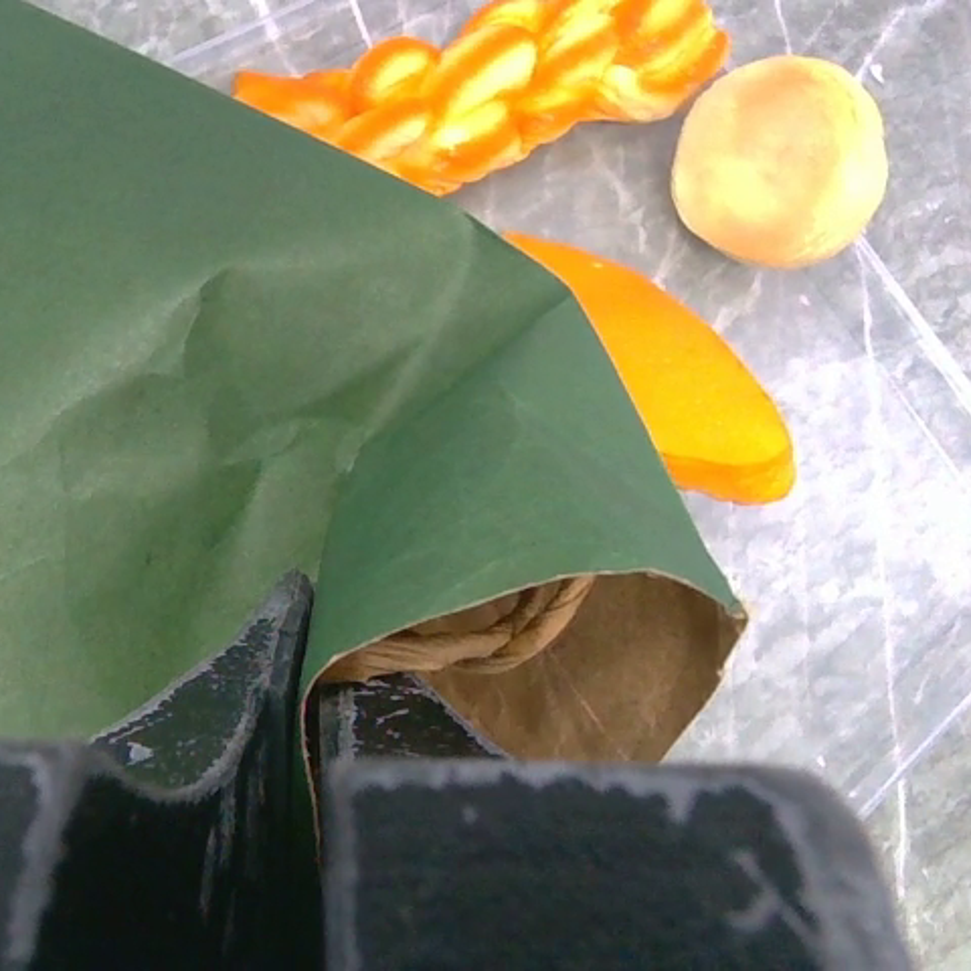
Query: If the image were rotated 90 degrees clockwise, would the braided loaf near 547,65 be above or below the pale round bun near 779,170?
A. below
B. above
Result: B. above
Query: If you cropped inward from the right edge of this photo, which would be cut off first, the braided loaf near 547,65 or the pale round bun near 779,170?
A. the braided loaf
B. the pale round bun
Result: B. the pale round bun
